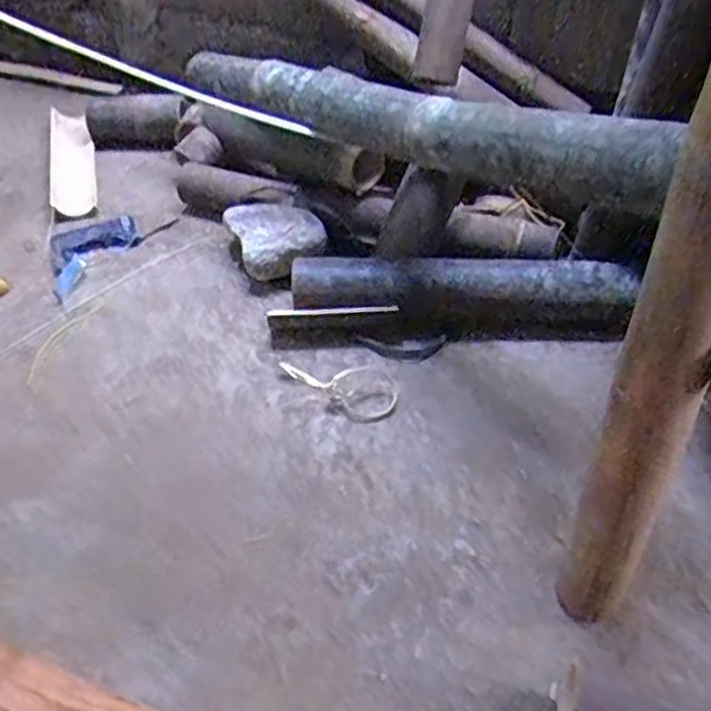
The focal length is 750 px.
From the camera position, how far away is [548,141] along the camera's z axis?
58.4 centimetres

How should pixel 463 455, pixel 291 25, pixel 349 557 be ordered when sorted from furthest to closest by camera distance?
pixel 291 25 > pixel 463 455 > pixel 349 557

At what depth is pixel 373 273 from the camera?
872 mm

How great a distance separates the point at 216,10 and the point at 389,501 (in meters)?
0.82

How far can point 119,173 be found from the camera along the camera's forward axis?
113.6 centimetres

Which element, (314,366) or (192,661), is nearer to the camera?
(192,661)

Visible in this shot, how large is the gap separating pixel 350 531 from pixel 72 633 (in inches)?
10.46

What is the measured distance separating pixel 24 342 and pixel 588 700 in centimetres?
73.5

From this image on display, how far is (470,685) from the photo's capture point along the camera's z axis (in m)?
0.62

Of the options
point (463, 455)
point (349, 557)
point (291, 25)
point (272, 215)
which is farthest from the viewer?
point (291, 25)

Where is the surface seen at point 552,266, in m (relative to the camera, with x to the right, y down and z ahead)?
(0.228, -0.103, 0.866)

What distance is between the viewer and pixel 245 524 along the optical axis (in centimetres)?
73.3

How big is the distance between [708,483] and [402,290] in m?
0.39

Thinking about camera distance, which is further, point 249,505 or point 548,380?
point 548,380

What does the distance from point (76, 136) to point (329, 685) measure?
3.172ft

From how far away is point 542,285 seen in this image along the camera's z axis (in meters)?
0.86

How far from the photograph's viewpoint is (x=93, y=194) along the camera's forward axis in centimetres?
109.6

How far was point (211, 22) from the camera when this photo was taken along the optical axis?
1160 mm

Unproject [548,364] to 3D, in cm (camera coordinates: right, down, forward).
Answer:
(22.5, 1.0, 87.2)

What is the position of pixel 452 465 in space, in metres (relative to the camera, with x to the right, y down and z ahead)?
(0.099, 0.113, 0.768)

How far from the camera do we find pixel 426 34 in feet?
3.00

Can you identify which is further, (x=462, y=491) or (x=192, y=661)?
(x=462, y=491)

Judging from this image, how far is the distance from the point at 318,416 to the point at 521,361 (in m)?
0.25
